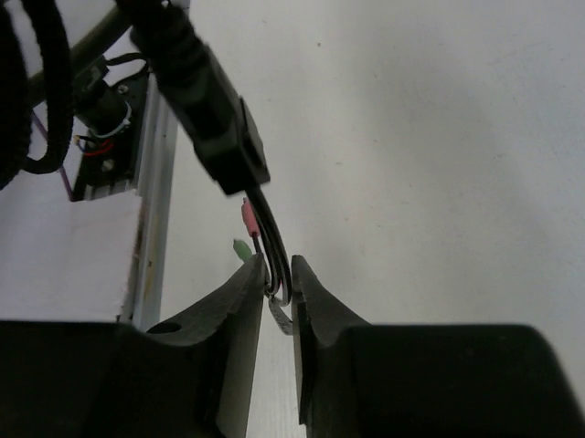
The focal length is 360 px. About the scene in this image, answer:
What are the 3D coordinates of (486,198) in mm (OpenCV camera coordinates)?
(169, -23, 310)

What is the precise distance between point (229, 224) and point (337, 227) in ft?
0.389

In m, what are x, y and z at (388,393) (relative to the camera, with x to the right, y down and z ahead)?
(0.008, 0.015, 0.031)

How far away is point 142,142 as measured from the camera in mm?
496

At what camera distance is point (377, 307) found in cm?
29.8

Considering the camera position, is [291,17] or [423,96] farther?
[291,17]

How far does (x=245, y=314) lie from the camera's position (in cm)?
8.6

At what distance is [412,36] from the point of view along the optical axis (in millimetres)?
427

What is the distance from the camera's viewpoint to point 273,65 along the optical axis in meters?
0.484

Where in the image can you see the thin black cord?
(271, 233)

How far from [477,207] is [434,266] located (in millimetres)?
67

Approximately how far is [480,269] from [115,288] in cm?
36.4

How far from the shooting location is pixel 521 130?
328mm

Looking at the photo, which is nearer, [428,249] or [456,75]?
[428,249]

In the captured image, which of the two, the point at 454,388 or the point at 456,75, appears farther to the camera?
the point at 456,75

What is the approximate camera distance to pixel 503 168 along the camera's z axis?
318 mm

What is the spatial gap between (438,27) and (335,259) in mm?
311

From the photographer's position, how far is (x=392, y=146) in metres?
0.365
